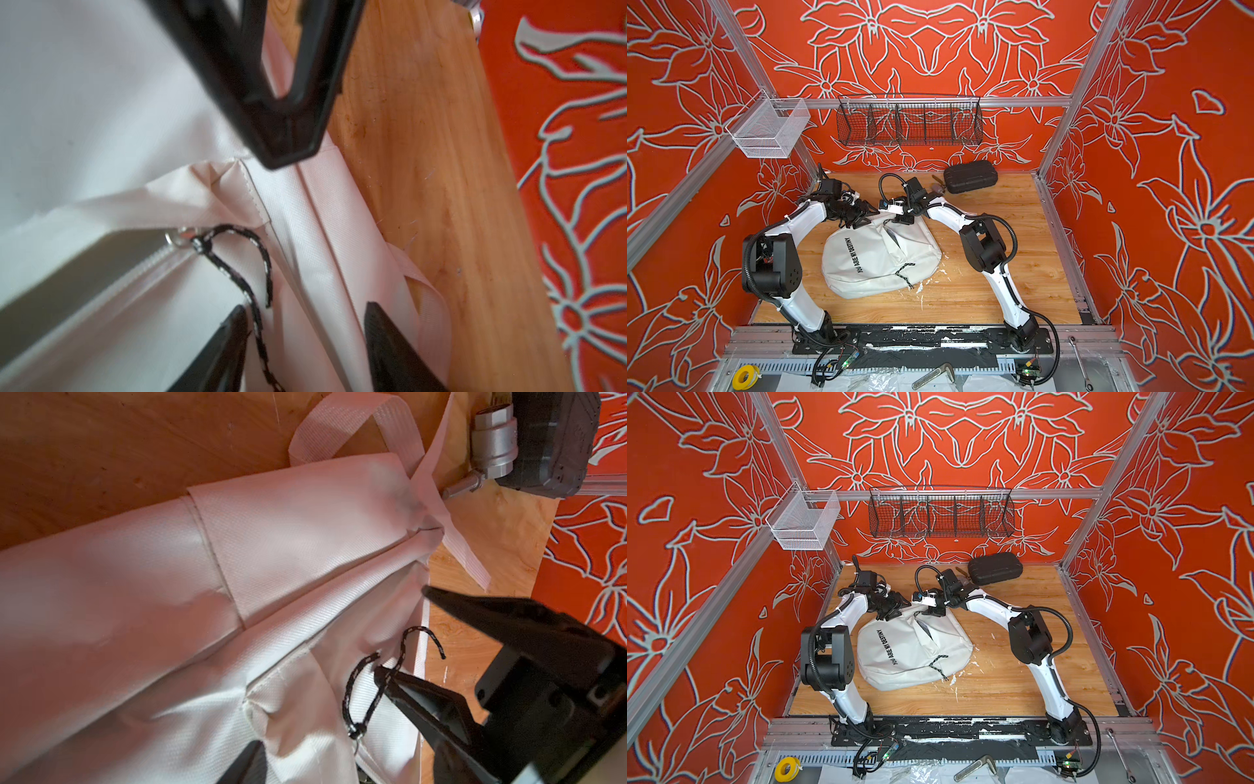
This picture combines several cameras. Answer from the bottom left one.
The distance from the point at (236,583) to the silver metal fitting near (493,446) is three hundred five millimetres.
The distance from the point at (566,556) to the point at (204,539) is eight hundred sixty-four millimetres.
The distance from the point at (138,445) to the point at (368,489) is one hundred fifteen millimetres.
The distance from the point at (386,479) to the point at (416,718) is one hundred thirty-five millimetres.
The depth at the silver metal fitting near (493,446) is two hundred eighty millimetres.
Of the two, the point at (368,489) and the point at (416,718), the farther is the point at (368,489).
Of the point at (236,583) and the point at (386,479), the more remote from the camera is the point at (386,479).
